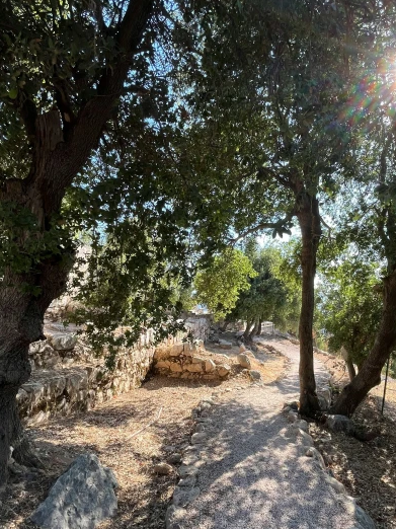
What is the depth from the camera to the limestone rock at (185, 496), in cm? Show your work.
Opposite edges: (172, 495), (198, 495)
True size parallel to the image plane ≈ 27.9 cm
Apparent size = 198 − 172 = 26 px
Focal length ≈ 330 px
Depth = focal length × true size / apparent size = 330 × 27.9 / 26 = 354.1 cm
